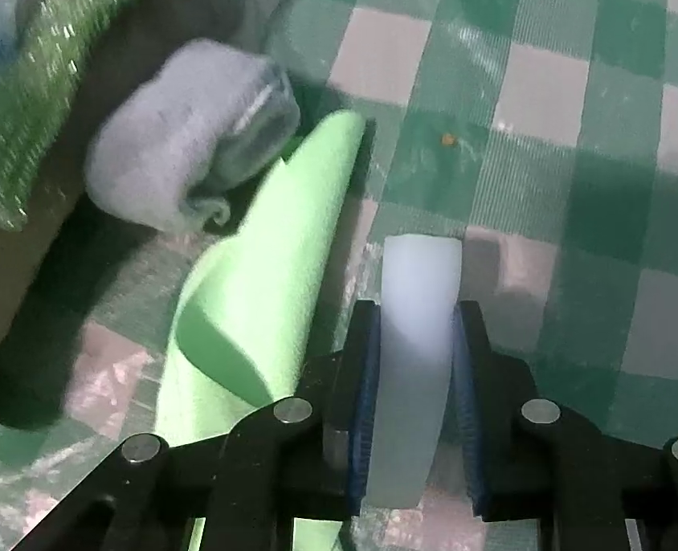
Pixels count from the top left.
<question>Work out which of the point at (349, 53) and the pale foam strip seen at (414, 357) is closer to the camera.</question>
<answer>That would be the pale foam strip seen at (414, 357).</answer>
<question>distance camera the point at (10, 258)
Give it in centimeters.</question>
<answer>Looks like 12.5 centimeters.</answer>
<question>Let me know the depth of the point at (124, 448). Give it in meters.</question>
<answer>I'd estimate 0.075 meters.</answer>
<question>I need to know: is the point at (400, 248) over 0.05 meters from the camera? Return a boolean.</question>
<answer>True</answer>
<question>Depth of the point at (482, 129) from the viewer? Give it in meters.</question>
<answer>I'd say 0.151 meters.</answer>
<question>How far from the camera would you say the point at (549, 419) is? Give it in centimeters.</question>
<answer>I'd estimate 7.5 centimeters.</answer>
